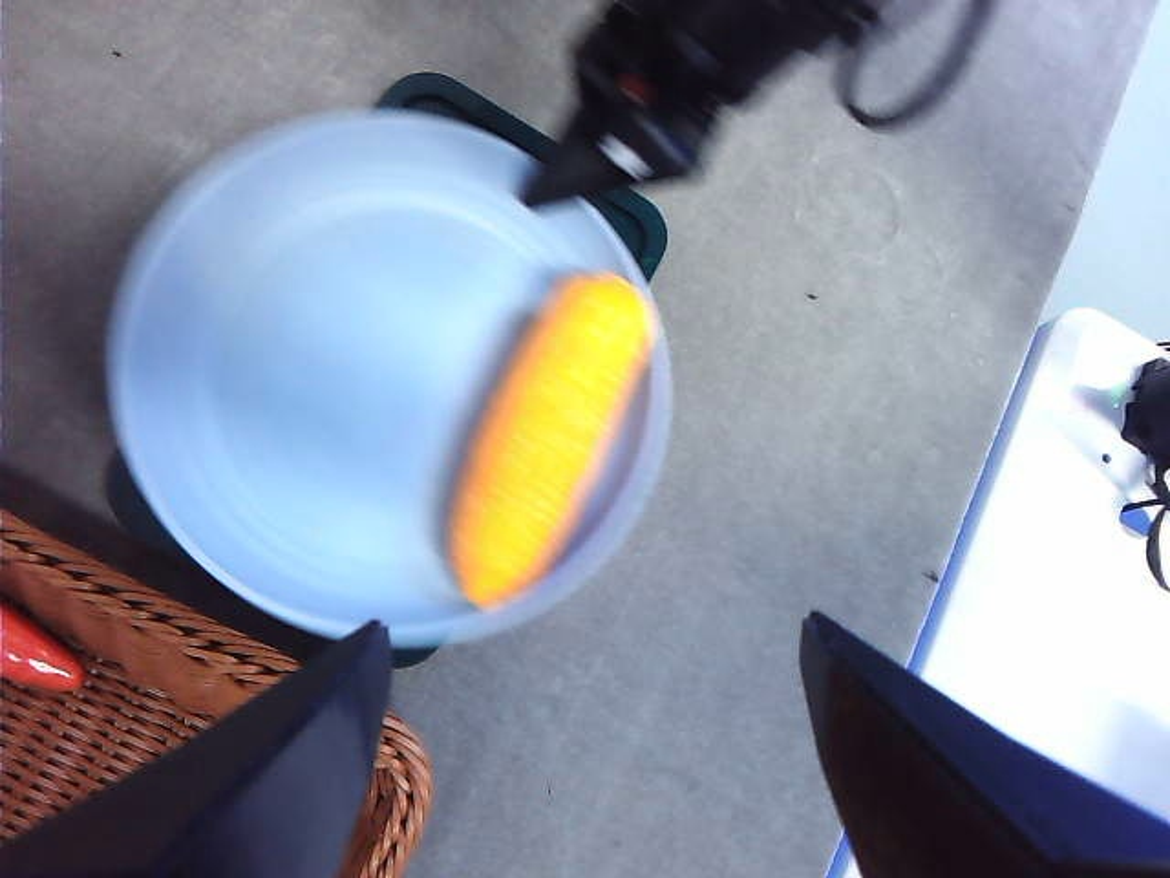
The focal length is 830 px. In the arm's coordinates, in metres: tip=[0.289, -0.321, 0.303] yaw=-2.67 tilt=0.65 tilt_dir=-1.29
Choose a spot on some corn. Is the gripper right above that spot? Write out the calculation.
Corn: at (549, 441)
Spot straight below the gripper: (520, 666)
Error right in the image ≈ 0.008 m
Error up in the image ≈ 0.091 m
Image right, in the arm's axes = (cos(yaw), sin(yaw)) = (cos(-2.67), sin(-2.67)) = (-0.891, -0.454)
Image up, in the arm's axes = (-sin(yaw), cos(yaw)) = (0.454, -0.891)
Move = error right × image right + error up × image up = 0.008 × (-0.891, -0.454) + 0.091 × (0.454, -0.891) = (0.034, -0.085) m
Goal = tip + move = (0.289, -0.321) + (0.034, -0.085) = (0.323, -0.406) m
Length of the move = √(0.034² + (-0.085)²) = 0.092 m
Lined up (within 0.02 m)? 0.092 ≥ 0.02, so no
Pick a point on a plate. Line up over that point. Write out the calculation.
Plate: at (313, 348)
Spot straight below the gripper: (520, 666)
Error right in the image ≈ -0.095 m
Error up in the image ≈ 0.136 m
Image right, in the arm's axes = (cos(yaw), sin(yaw)) = (cos(-2.67), sin(-2.67)) = (-0.891, -0.454)
Image up, in the arm's axes = (-sin(yaw), cos(yaw)) = (0.454, -0.891)
Move = error right × image right + error up × image up = -0.095 × (-0.891, -0.454) + 0.136 × (0.454, -0.891) = (0.146, -0.078) m
Goal = tip + move = (0.289, -0.321) + (0.146, -0.078) = (0.435, -0.399) m
Length of the move = √(0.146² + (-0.078)²) = 0.166 m
Already lined up (within 0.02 m)? 0.166 ≥ 0.02, so no
